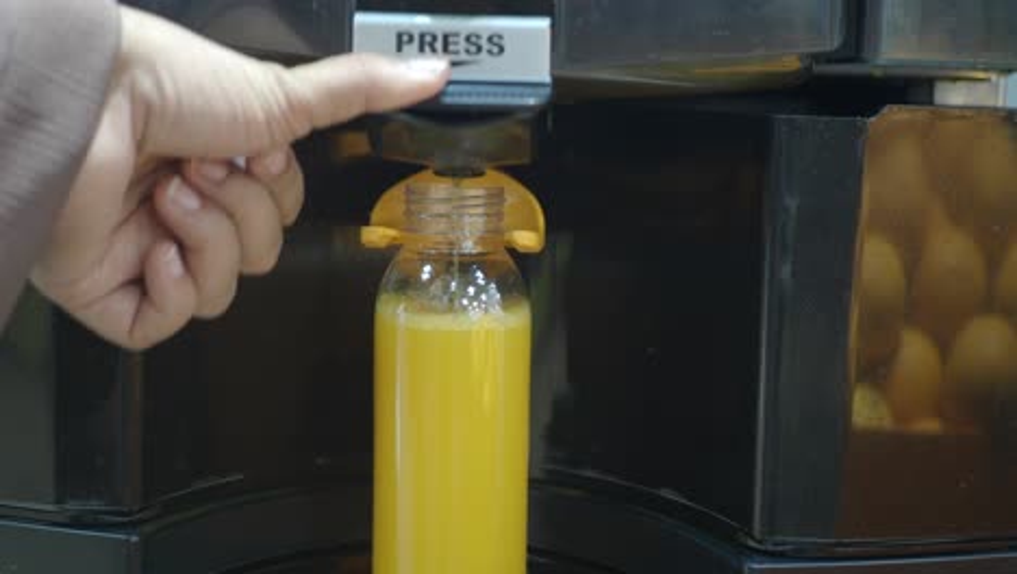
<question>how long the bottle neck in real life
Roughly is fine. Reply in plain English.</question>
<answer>About 4 centimeters, I think.</answer>
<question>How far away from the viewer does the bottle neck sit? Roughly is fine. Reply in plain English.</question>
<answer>84 centimeters, roughly.</answer>
